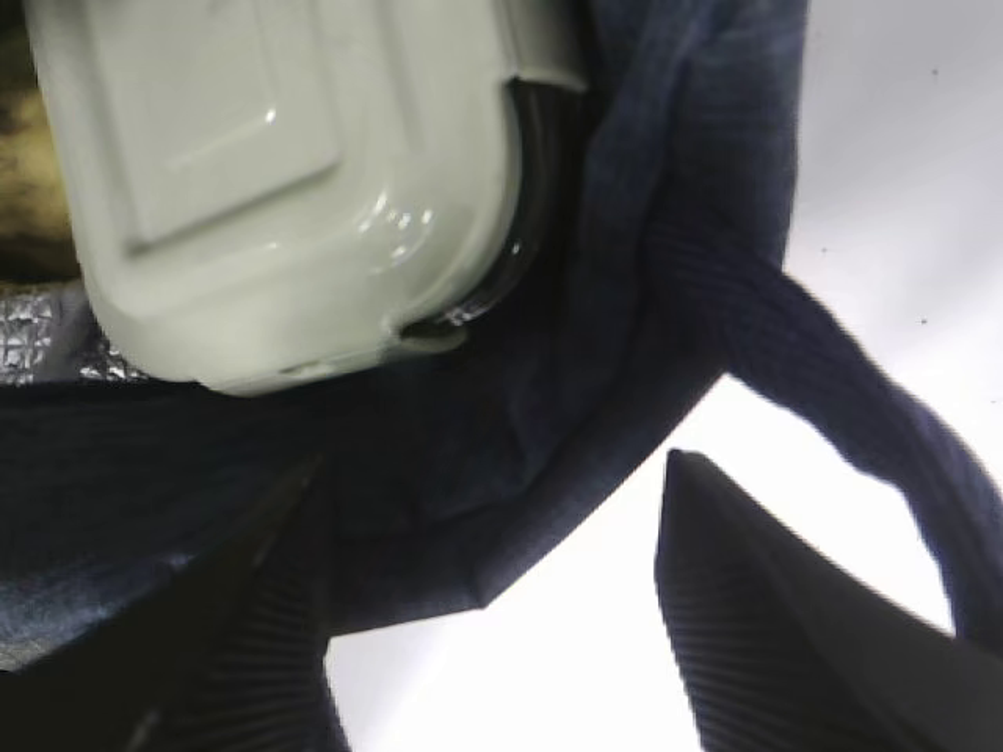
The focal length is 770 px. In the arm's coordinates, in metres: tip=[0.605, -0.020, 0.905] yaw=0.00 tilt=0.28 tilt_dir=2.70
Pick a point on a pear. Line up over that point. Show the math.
Pear: pixel (21, 141)
Spot straight below the gripper: (532, 434)
Offset right in the picture ≈ -0.114 m
Offset up in the picture ≈ 0.052 m
Picture right, in the arm's axes = (cos(yaw), sin(yaw)) = (cos(0.00), sin(0.00)) = (1.000, 0.000)
Picture up, in the arm's axes = (-sin(yaw), cos(yaw)) = (0.000, 1.000)
Move = offset right × picture right + offset up × picture up = -0.114 × (1.000, 0.000) + 0.052 × (0.000, 1.000) = (-0.114, 0.052) m
New position = tip + move = (0.605, -0.020) + (-0.114, 0.052) = (0.491, 0.032) m
Distance to move = √((-0.114)² + 0.052²) = 0.125 m
Lined up already (within 0.02 m)? 0.125 ≥ 0.02, so no
